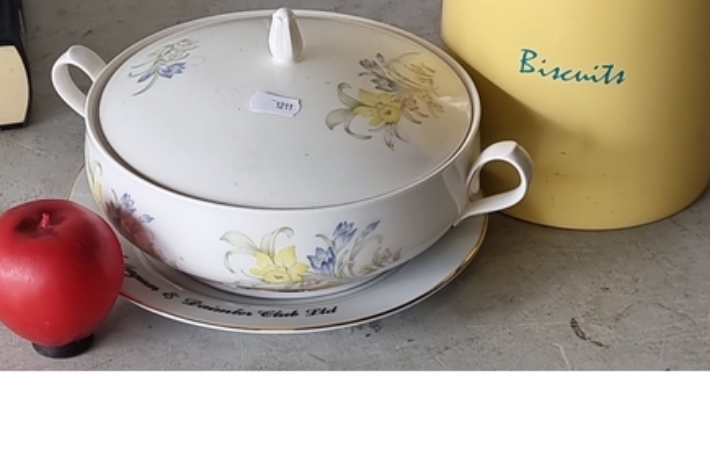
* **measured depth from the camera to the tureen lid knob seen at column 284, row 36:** 108 centimeters
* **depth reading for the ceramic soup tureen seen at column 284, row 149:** 103 centimeters
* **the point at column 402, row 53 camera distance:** 113 centimeters
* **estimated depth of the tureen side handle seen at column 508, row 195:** 109 centimeters
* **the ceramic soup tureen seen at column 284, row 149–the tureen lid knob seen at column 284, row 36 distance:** 8 centimeters
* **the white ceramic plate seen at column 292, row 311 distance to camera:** 107 centimeters
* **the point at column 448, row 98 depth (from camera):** 110 centimeters
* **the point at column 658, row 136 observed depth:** 113 centimeters
